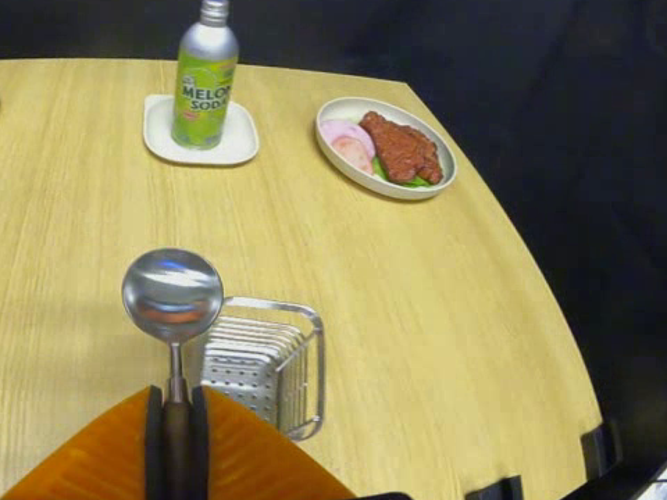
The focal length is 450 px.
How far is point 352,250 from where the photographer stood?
0.464 m

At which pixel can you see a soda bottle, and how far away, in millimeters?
[204, 74], 400 millimeters

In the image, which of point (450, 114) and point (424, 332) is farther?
point (450, 114)

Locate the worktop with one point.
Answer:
[56, 206]

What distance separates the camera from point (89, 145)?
0.449m

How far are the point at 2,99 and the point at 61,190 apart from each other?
0.234 metres

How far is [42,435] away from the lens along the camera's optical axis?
247mm

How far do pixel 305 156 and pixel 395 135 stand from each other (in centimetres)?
13.3

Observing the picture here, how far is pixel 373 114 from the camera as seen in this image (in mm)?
606

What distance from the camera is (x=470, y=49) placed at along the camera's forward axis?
84.3cm

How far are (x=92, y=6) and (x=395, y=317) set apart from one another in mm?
695

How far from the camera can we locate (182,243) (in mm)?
402

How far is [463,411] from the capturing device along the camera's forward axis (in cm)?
37.3

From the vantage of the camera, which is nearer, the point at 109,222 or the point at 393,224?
the point at 109,222

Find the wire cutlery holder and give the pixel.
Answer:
(267, 364)

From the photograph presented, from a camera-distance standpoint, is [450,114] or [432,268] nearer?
[432,268]

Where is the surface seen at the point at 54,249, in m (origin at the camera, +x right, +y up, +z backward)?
(-0.243, -0.003, -0.348)

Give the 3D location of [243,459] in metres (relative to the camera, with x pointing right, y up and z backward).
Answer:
(-0.018, -0.060, -0.102)

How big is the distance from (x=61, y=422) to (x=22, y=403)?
1.36 inches

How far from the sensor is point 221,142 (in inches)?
20.07
